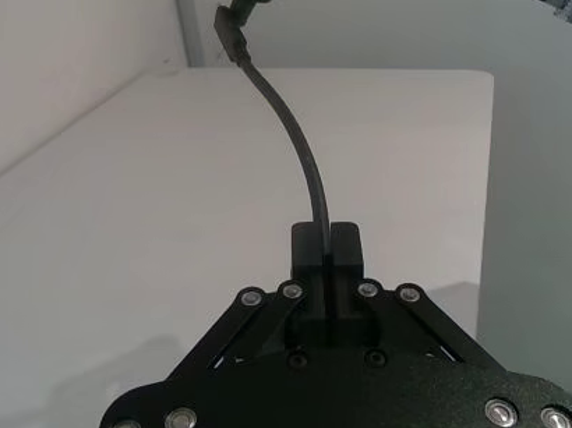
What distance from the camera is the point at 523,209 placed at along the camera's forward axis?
99.8 cm

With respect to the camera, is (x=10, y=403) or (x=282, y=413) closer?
(x=282, y=413)

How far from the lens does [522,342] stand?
1.162 metres

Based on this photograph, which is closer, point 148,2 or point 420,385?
point 420,385

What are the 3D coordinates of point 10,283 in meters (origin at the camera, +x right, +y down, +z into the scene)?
(-0.230, 0.058, 0.470)

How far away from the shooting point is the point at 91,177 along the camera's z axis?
0.628m

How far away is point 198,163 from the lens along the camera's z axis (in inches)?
24.93

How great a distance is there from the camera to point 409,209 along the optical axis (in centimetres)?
48.1

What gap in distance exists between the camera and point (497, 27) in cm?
83.9

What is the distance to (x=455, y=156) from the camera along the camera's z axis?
56.3 centimetres

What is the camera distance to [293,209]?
0.516m

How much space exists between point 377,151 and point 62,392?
0.378 m

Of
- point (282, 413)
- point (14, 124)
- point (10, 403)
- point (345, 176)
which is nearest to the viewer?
point (282, 413)

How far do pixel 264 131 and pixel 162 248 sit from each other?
257 mm

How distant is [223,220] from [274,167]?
117 millimetres

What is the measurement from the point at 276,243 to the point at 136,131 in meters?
0.348

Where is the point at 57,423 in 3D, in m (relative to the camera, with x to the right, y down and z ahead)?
(-0.136, 0.125, 0.340)

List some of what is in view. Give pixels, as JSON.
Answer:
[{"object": "plug", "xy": [230, 38]}, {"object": "cable", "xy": [300, 142]}]
